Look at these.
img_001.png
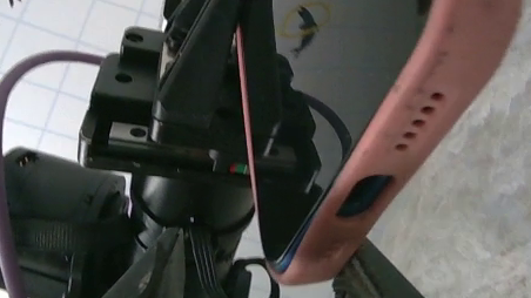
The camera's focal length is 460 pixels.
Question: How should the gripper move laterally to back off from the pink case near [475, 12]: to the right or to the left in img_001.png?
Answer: left

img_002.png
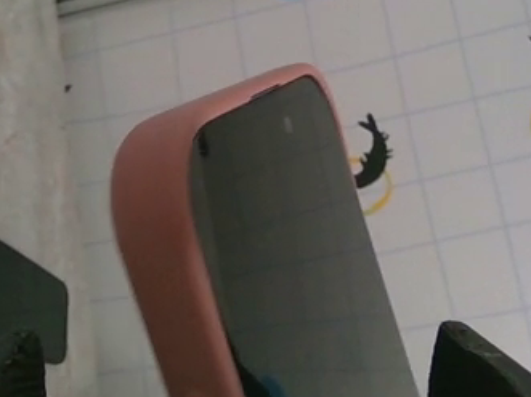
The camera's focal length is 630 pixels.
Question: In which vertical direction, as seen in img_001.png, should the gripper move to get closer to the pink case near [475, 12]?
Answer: up

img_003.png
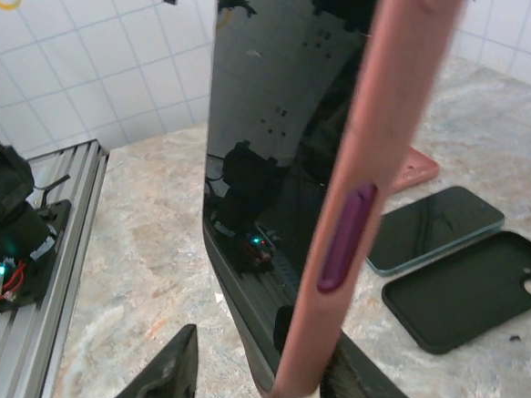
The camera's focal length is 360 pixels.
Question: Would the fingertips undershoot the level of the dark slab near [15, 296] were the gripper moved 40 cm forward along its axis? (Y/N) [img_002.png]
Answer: N

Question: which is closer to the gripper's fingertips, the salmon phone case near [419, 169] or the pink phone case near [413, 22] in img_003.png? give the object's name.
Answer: the pink phone case

